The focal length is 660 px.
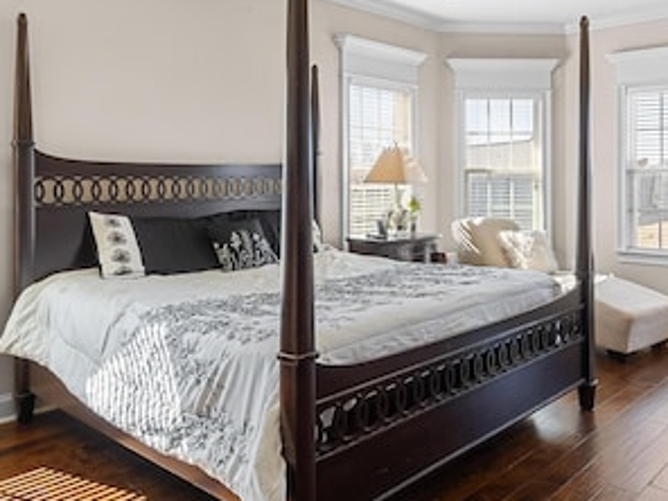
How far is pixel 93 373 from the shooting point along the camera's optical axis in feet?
9.71

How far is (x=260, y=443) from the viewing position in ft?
6.85

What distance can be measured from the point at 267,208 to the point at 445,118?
238 centimetres

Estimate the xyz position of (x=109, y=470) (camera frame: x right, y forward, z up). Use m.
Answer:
(-0.95, 3.14, -0.93)

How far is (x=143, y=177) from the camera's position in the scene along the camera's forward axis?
4.06 meters

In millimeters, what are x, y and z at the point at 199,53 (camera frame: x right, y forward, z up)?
(-856, 4309, 1292)

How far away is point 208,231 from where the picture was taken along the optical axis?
13.1 ft

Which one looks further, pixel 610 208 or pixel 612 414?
pixel 610 208

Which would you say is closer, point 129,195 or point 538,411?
point 538,411

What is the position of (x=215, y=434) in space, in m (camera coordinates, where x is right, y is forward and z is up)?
(-0.37, 2.30, -0.58)

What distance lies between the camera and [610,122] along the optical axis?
574 cm

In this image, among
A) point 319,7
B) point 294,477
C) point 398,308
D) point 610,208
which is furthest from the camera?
point 610,208

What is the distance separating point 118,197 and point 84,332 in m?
1.14

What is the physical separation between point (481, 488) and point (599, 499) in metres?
0.45

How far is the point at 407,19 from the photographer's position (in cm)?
563

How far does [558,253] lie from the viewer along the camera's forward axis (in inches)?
242

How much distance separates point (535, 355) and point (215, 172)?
2312 millimetres

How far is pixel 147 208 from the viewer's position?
406 cm

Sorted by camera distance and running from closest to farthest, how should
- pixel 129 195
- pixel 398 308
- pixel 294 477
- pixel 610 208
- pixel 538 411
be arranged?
pixel 294 477 < pixel 398 308 < pixel 538 411 < pixel 129 195 < pixel 610 208

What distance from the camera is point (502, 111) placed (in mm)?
6116

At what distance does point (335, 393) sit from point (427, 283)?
3.74 feet

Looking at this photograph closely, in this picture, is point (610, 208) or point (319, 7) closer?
point (319, 7)

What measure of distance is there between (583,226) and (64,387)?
271cm
